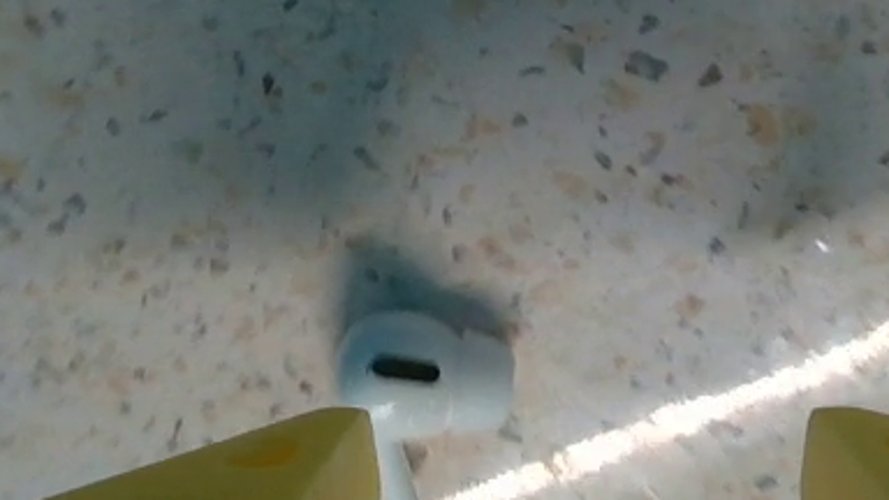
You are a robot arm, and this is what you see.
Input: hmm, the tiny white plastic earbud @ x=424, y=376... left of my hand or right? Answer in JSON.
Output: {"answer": "left"}
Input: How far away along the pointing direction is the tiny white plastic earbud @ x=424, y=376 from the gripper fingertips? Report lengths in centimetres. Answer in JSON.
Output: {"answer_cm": 1.4}
